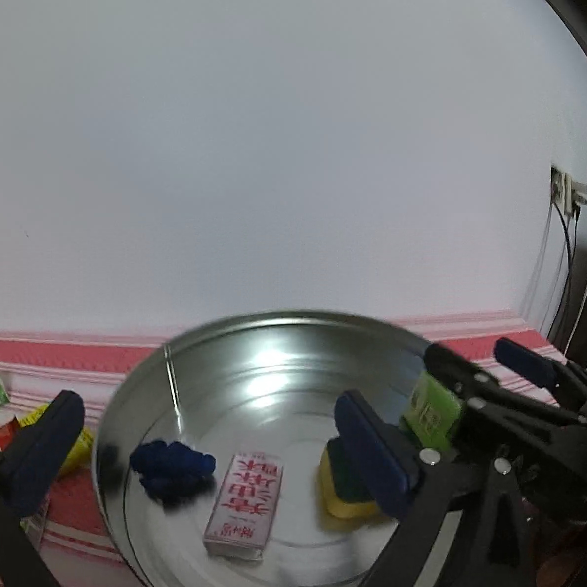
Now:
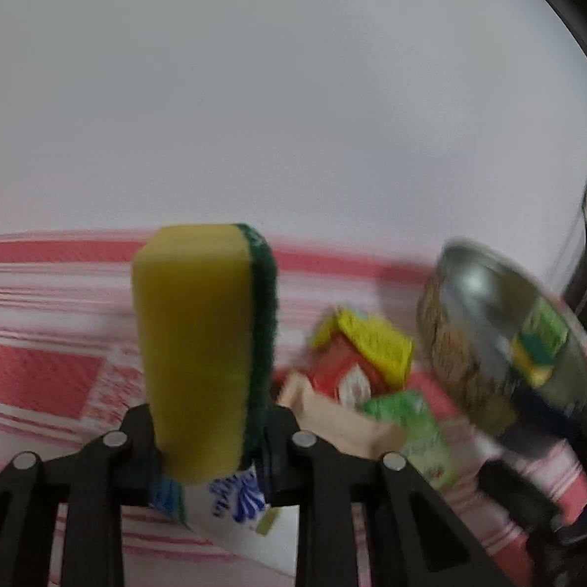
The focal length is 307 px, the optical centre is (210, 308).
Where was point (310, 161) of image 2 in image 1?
[99, 257]
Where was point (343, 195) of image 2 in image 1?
[142, 282]
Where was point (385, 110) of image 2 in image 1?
[158, 181]
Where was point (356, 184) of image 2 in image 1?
[151, 268]
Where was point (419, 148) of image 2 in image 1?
[216, 207]
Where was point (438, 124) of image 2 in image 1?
[237, 169]
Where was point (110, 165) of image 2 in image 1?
out of view
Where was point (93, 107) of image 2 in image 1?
out of view
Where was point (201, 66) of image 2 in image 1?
[6, 197]
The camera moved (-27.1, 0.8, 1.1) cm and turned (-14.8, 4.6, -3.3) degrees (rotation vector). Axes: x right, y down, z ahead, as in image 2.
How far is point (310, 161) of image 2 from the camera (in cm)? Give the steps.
Match in image 1: (99, 257)
Lens distortion: too large to triangulate
Estimated depth ≈ 30.6 cm
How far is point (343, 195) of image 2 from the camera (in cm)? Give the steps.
Match in image 1: (142, 282)
Lens distortion: too large to triangulate
Estimated depth ≈ 33.2 cm
